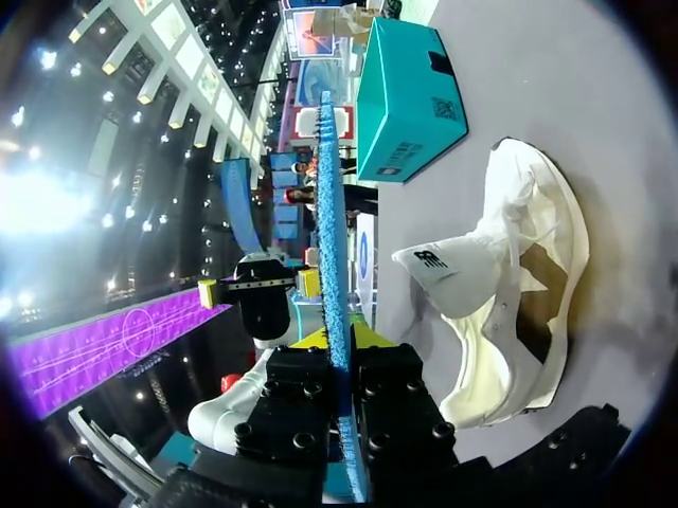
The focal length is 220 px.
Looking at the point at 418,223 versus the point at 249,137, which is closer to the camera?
the point at 418,223

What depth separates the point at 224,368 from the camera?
594.2 cm

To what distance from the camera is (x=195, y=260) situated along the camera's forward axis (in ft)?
19.864

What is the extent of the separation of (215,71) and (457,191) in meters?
8.442

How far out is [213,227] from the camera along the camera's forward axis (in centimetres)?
686.4

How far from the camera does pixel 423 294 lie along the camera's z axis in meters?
0.494

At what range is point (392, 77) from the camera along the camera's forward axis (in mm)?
275

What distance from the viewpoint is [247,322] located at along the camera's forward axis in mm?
267

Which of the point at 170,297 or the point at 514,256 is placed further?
the point at 170,297

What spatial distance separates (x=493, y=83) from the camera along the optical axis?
200mm

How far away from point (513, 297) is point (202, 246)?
7859 mm

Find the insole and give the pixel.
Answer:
(331, 211)

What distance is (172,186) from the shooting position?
186.31 inches

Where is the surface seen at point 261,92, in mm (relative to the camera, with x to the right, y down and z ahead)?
(-3216, -5860, 6881)

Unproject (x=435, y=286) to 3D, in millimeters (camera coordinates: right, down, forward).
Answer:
(54, 25, 123)

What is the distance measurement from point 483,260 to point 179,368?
7478 mm

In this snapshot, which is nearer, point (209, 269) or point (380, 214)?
point (380, 214)

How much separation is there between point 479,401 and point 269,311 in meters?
0.264
